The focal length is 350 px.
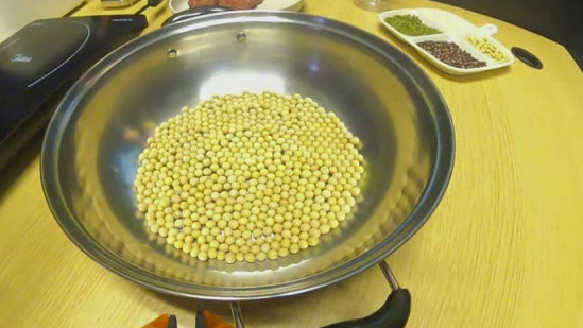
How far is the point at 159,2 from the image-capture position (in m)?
0.47

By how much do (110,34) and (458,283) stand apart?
44.1 cm

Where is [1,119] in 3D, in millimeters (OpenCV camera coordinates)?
(-266, -54, 232)

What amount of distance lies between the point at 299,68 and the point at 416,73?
110mm

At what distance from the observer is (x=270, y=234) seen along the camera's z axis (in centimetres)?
21.6

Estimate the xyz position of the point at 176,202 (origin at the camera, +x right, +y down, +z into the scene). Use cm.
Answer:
(-7.8, 3.0, 22.4)

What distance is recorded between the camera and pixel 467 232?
0.23m

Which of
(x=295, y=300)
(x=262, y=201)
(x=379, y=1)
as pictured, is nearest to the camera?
(x=295, y=300)

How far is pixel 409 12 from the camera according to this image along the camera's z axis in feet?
1.48

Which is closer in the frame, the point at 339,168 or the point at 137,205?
the point at 137,205

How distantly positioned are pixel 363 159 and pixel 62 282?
244 mm

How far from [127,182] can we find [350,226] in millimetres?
162

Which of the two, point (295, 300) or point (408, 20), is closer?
point (295, 300)

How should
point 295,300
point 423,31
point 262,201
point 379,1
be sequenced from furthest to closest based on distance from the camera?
point 379,1
point 423,31
point 262,201
point 295,300

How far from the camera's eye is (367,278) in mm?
208

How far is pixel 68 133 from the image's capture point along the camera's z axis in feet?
0.65

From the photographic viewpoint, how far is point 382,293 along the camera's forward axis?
202mm

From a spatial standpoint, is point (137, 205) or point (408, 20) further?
point (408, 20)

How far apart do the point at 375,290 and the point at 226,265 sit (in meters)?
0.10

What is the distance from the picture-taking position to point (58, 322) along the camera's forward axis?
0.17 m

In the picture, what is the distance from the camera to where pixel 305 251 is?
209 millimetres

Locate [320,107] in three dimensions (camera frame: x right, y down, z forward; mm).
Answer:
(27, -54, 292)

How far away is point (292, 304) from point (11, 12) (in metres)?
0.64
